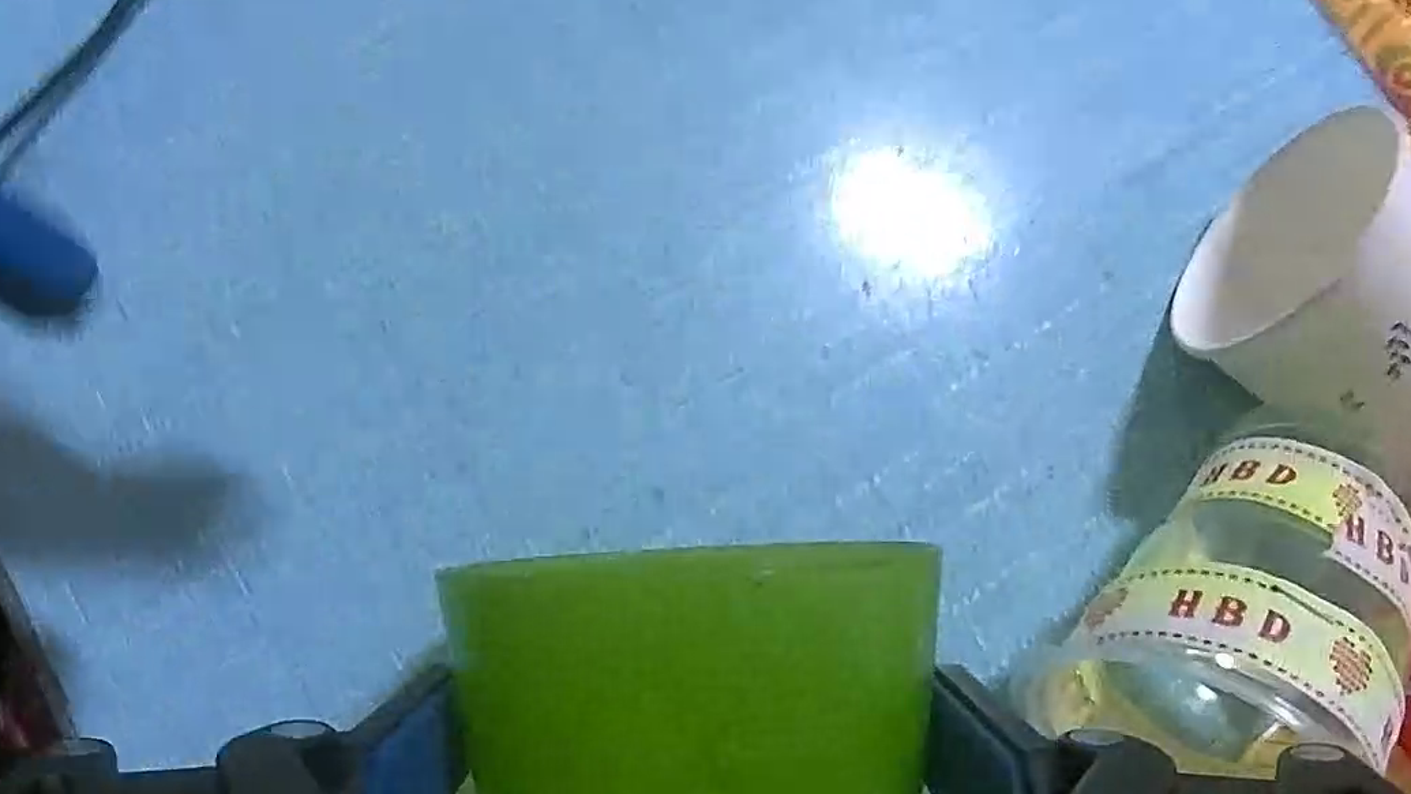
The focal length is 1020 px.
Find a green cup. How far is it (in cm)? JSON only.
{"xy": [695, 738], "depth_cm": 10.7}
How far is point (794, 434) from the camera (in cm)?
19.6
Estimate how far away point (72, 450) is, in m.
0.17
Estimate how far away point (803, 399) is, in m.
0.20
